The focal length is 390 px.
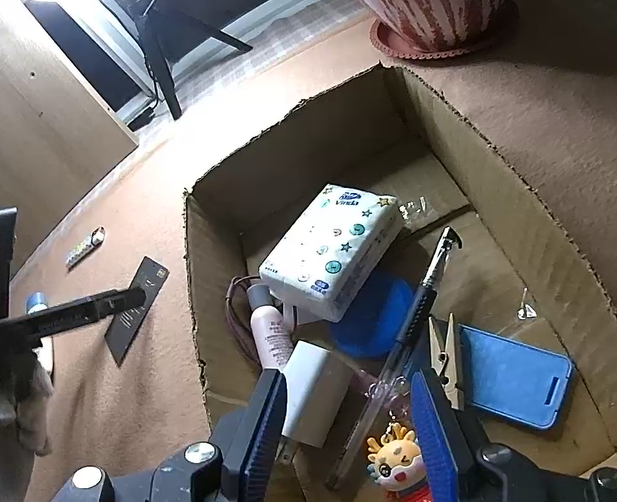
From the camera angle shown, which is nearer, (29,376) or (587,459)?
(587,459)

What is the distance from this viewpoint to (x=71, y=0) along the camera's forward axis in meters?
0.407

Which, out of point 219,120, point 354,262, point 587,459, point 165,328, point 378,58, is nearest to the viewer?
point 587,459

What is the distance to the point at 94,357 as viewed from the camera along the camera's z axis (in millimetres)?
343

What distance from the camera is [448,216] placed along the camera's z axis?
22.1cm

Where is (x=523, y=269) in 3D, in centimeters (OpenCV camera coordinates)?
(10.9, 0.8, 17.7)

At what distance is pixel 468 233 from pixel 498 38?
21.6cm

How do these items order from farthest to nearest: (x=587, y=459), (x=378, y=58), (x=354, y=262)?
(x=378, y=58) → (x=354, y=262) → (x=587, y=459)

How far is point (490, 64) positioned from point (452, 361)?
25.6 cm

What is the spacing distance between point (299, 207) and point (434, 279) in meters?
0.129

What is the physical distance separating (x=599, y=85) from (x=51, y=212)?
752 millimetres

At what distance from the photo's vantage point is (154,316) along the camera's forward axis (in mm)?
320

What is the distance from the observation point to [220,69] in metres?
0.529

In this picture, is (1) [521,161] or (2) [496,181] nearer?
(2) [496,181]

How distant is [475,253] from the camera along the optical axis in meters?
0.204

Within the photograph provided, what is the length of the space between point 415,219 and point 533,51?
0.203 m

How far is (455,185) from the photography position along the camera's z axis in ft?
0.746

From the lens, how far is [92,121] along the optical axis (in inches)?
19.32

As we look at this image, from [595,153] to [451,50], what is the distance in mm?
165

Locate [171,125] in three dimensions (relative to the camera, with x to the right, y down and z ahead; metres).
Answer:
(-0.198, -0.180, 0.512)

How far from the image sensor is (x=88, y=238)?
445 mm

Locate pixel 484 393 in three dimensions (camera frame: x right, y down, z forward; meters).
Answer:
(0.081, 0.065, 0.158)

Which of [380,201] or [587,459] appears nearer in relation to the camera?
[587,459]
